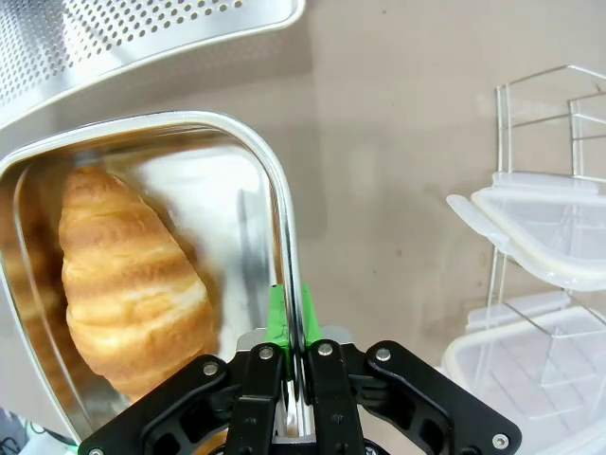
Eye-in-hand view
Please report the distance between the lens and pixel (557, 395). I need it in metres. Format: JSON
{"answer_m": 0.187}
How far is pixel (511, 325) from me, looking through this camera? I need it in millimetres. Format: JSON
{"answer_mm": 256}
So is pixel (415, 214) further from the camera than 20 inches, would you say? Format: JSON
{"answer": false}
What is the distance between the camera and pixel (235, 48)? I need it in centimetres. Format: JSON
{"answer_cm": 26.5}
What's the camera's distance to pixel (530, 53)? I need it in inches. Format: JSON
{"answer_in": 9.3}
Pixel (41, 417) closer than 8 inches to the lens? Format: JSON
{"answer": false}
